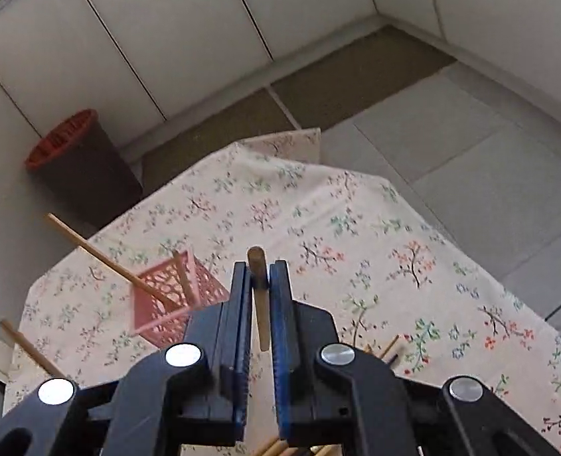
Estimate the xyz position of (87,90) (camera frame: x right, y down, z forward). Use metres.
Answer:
(-0.599, -0.415, 1.120)

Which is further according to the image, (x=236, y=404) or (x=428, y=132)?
(x=428, y=132)

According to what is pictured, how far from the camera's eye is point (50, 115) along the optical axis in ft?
3.71

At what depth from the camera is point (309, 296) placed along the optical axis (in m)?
0.42

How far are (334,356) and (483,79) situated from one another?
1053 millimetres

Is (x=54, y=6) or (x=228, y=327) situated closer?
(x=228, y=327)

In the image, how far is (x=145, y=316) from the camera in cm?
37.0

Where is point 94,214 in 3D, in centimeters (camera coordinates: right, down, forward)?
(-54.3, -2.9, 111.5)

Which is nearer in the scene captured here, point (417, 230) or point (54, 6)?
point (417, 230)

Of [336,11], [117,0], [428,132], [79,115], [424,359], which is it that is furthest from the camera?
[336,11]

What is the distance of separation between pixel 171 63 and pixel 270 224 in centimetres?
86.7

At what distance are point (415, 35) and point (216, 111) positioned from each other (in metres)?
0.70

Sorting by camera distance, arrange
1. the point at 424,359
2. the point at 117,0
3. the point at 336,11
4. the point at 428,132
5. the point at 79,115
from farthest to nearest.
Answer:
the point at 336,11
the point at 79,115
the point at 117,0
the point at 428,132
the point at 424,359

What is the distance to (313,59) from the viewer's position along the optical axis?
128.0 cm

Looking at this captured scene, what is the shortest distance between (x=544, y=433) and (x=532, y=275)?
15.62 inches

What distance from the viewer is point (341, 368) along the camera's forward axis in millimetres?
78

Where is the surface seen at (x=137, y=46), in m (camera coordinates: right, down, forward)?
(-0.426, -0.533, 1.082)

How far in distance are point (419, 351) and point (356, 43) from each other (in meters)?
1.20

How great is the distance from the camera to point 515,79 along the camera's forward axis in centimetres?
77.6

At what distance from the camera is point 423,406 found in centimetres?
7.5

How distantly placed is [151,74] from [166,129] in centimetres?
20.3

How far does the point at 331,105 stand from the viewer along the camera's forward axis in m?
1.10

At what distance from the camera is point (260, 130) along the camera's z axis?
115.8 cm
